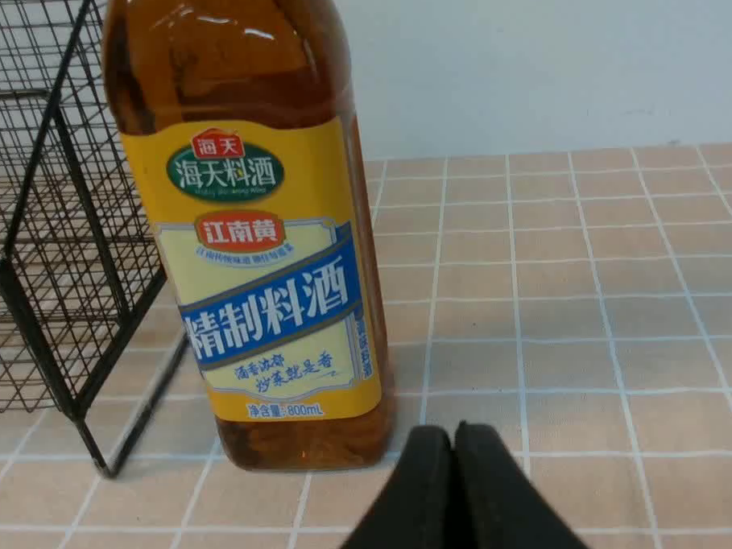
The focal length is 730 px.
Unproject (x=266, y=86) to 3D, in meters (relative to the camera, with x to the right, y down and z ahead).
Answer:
(-0.030, -0.058, 0.230)

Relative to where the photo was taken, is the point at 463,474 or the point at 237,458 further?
the point at 237,458

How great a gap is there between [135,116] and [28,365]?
25.2 cm

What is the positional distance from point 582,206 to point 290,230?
0.300 m

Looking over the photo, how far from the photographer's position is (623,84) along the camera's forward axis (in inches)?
21.18

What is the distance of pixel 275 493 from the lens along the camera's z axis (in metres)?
0.330

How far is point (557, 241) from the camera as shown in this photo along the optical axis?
0.465 m

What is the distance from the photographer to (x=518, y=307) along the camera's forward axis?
16.32 inches

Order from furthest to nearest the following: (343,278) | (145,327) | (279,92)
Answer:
(145,327)
(343,278)
(279,92)

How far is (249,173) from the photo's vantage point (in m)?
0.247

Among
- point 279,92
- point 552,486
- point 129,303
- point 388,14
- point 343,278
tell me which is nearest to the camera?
point 279,92

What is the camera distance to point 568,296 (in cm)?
41.7

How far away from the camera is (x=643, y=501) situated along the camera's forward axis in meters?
0.295

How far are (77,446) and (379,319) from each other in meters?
0.175

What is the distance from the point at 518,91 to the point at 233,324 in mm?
352

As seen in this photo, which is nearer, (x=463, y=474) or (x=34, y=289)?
(x=463, y=474)

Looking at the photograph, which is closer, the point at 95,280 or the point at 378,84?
the point at 95,280

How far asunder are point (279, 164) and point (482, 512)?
177mm

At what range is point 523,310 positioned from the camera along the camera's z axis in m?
0.412

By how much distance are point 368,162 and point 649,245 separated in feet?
0.801

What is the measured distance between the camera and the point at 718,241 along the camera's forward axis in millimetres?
442

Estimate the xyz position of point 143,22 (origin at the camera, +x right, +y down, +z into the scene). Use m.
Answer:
(-0.065, -0.074, 0.224)

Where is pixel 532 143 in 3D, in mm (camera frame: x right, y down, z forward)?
(132, -104, 575)
